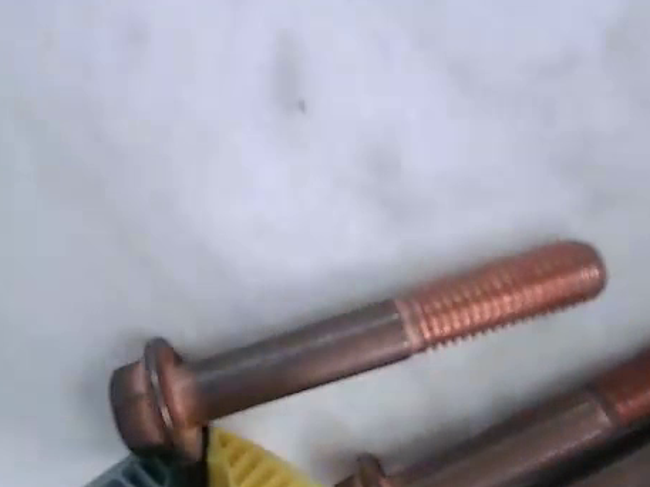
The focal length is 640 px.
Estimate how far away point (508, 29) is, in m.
0.10
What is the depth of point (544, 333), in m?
0.12
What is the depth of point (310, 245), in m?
0.12
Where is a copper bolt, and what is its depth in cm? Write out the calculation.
Pixel: (164, 396)
Endpoints: (114, 414), (587, 300)
Span in the image = sqrt((587 - 114)^2 + (414 - 300)^2) = 487 px
Real span: about 8.8 cm
Distance = focal length * real span / span in the image = 640 * 8.8 / 487 = 11.6 cm
